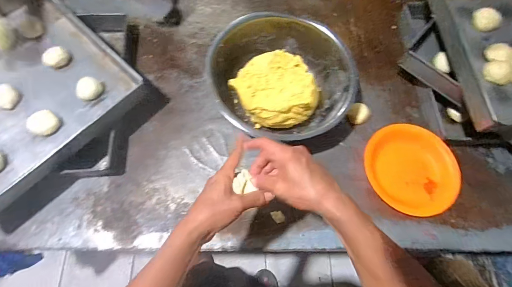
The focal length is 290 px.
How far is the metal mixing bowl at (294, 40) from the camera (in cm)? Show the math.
Endpoints: (207, 76), (359, 77)
Physical size ≈ 38.9 cm
Size in pixels = √((359 − 207)² + (77 − 76)²) = 152 px
Depth = focal length × physical size / size in pixels = 290 × 38.9 / 152 = 74.2 cm
